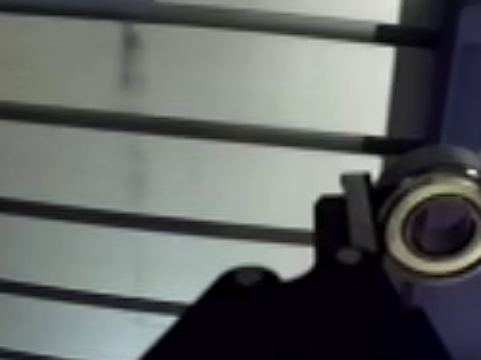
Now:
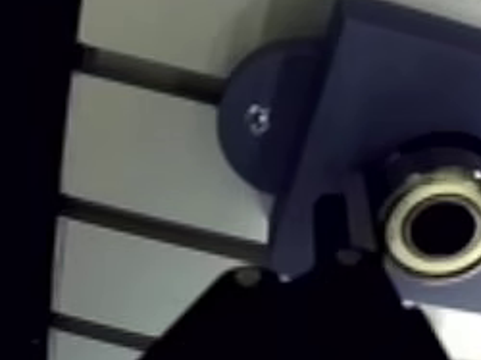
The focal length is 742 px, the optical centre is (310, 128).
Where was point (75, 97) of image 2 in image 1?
out of view
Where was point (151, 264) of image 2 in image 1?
out of view
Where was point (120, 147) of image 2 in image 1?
out of view
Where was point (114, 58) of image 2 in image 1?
out of view
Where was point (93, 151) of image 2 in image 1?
out of view
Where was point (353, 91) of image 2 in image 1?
out of view
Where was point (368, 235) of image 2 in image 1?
on the gripper
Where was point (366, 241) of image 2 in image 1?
on the gripper
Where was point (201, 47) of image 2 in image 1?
out of view
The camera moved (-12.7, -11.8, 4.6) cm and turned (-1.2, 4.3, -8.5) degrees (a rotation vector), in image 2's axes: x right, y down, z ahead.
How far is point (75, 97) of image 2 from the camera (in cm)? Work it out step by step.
Same point in image 1: out of view, so can't triangulate
Estimated depth ≈ 20.2 cm
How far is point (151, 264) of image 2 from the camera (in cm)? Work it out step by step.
Same point in image 1: out of view, so can't triangulate
Estimated depth ≈ 23.0 cm
